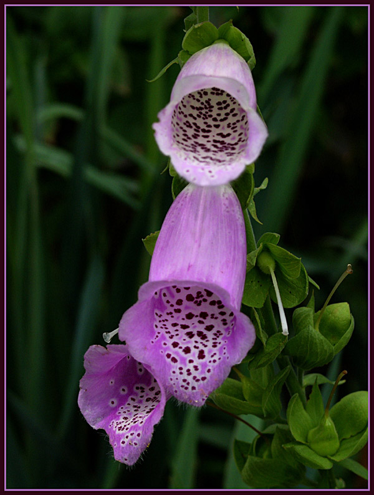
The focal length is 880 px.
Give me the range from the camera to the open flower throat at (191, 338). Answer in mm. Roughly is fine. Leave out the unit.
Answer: 179
